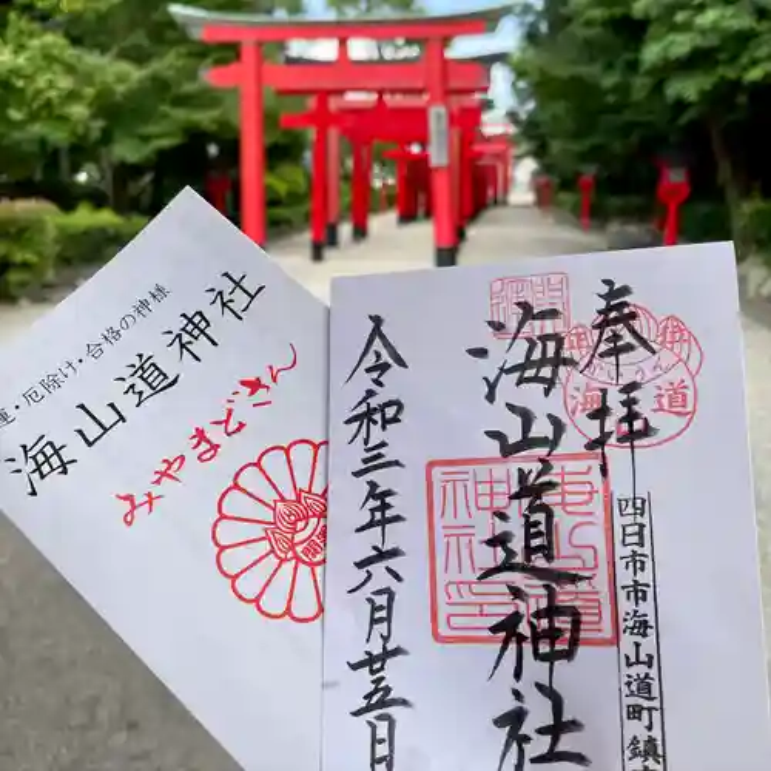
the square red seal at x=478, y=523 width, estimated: 0.048 m.
